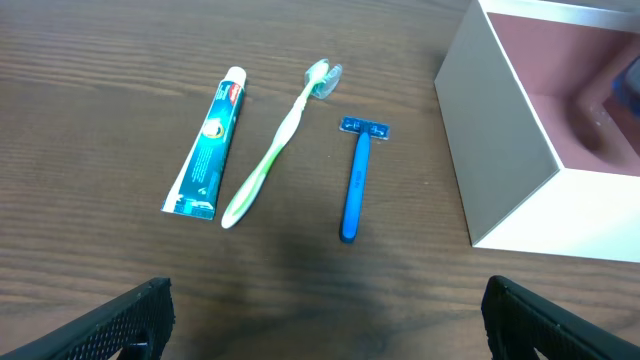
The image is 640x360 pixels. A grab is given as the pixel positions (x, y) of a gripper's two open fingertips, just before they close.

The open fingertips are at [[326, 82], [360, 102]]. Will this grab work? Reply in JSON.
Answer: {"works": false, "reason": "finger_hits_object"}

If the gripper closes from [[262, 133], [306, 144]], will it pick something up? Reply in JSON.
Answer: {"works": true}

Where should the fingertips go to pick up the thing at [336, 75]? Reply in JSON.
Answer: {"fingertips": [[267, 128], [303, 143]]}

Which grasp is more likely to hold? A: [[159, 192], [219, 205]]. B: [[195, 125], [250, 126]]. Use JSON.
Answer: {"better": "B", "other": "off_balance"}

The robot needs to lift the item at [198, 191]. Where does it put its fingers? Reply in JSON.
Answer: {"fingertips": [[191, 133], [246, 138]]}

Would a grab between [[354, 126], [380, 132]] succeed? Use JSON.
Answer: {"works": false, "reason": "too_narrow"}

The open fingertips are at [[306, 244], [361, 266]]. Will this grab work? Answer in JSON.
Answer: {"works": false, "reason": "misses"}

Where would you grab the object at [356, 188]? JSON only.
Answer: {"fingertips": [[336, 168], [379, 182]]}

